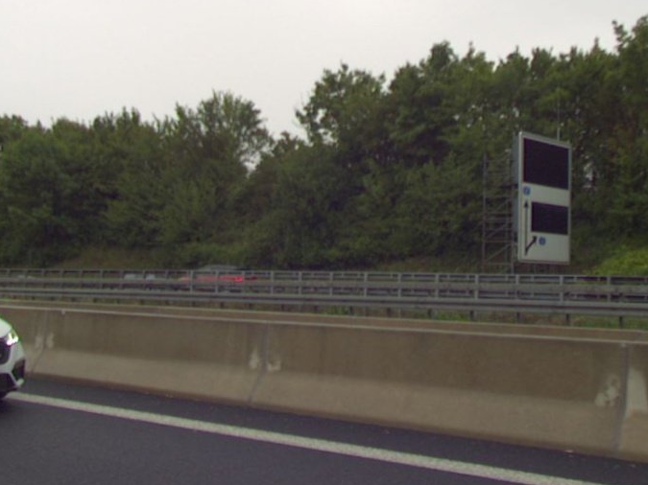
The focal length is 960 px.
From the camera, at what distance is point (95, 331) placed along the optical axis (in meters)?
10.8

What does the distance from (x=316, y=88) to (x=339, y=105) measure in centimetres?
180

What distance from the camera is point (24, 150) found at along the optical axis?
7002cm

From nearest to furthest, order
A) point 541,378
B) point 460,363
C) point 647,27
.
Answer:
point 541,378
point 460,363
point 647,27

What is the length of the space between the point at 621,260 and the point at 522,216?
6.15 m

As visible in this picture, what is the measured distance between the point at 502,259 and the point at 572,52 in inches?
461

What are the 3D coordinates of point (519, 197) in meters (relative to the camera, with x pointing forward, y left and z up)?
(48.43, -9.71, 2.16)

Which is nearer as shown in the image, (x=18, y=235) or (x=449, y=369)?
(x=449, y=369)

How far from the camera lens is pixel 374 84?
205 ft

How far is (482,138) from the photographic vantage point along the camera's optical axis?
4980 centimetres

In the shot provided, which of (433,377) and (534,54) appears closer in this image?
(433,377)

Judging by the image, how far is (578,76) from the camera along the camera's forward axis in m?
50.7

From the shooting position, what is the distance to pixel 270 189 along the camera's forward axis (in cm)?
6179

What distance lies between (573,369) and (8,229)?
70192 millimetres

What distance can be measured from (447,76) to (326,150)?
9.63 m

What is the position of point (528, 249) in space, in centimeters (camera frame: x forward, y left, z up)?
(4339, -910, -32)

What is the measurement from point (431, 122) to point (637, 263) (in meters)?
16.4

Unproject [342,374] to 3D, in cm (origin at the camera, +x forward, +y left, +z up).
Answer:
(855, -16, -114)

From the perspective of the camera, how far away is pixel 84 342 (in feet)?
35.4

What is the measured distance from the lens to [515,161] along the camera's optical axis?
4349cm

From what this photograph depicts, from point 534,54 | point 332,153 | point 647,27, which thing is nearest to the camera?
point 647,27

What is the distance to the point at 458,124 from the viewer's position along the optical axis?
168 ft

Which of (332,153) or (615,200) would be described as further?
(332,153)
